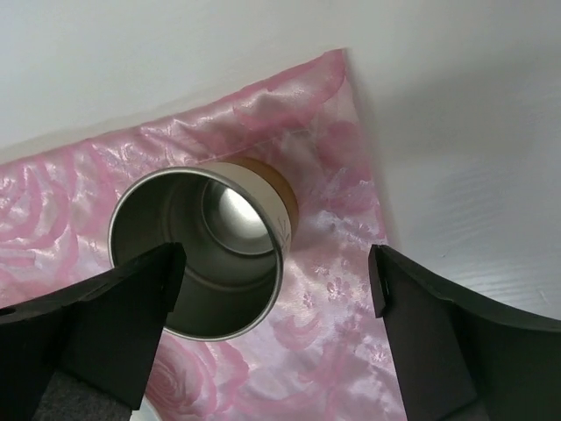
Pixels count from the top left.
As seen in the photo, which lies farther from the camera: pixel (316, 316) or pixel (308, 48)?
Pixel (316, 316).

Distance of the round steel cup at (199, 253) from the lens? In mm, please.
~193 mm.

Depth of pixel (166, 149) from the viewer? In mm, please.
~208 mm.

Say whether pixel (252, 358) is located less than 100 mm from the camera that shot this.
No.

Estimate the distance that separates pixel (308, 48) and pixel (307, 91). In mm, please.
~23 mm.

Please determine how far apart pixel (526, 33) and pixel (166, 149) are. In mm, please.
~202 mm.

